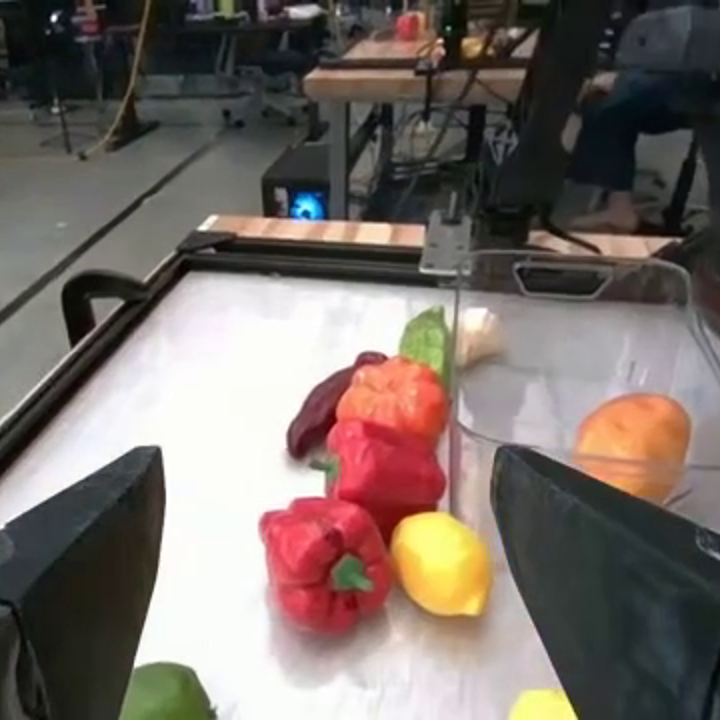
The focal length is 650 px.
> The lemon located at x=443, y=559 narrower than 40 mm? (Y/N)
N
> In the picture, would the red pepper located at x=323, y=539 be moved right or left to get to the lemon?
right
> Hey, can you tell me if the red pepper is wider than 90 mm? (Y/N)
N
